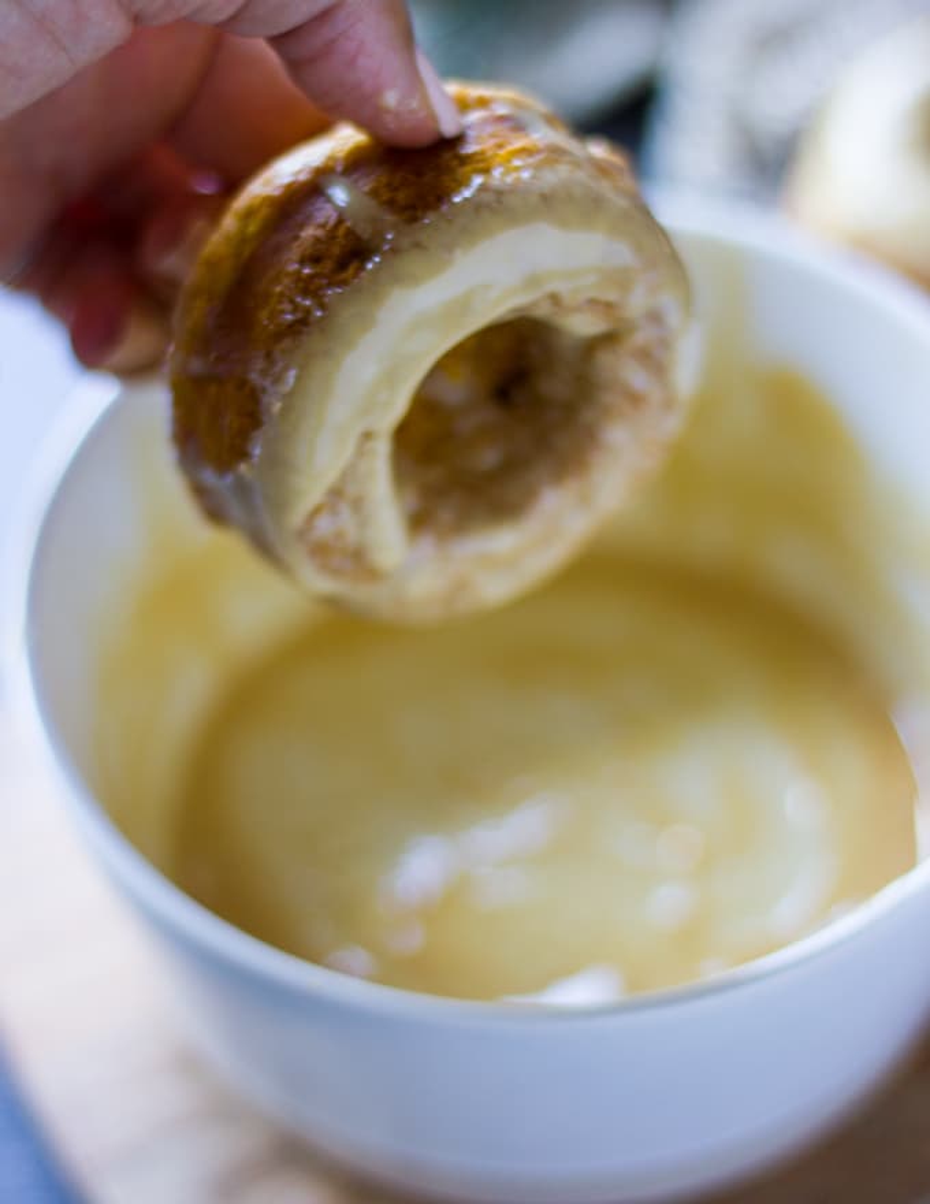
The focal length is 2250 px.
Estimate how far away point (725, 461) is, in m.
0.427
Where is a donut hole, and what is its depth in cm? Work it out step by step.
Position in the image: (498, 426)
Edges: (408, 527), (602, 324)
Size in pixels = √((602 − 408)² + (527 − 324)²) = 281 px
Physical size ≈ 4.1 cm
Distance from the camera = focal length × physical size ÷ size in pixels = 2250 × 4.1 ÷ 281 = 32.8 cm
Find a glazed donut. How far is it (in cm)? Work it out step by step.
Position in the image: (430, 360)
Edges: (212, 516), (643, 204)
Size in pixels = √((643 − 212)² + (516 − 204)²) = 532 px
Physical size ≈ 6.9 cm
Distance from the camera = focal length × physical size ÷ size in pixels = 2250 × 6.9 ÷ 532 = 29.2 cm
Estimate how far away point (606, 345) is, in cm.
31.2
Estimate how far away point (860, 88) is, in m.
0.473
